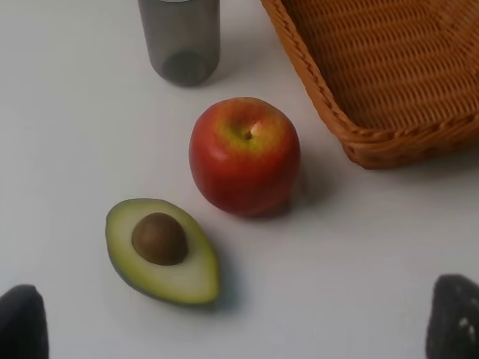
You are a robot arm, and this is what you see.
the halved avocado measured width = 6.7 centimetres.
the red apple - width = 7.5 centimetres.
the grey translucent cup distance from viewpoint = 44.1 centimetres.
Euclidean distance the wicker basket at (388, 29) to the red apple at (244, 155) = 23.6 centimetres.
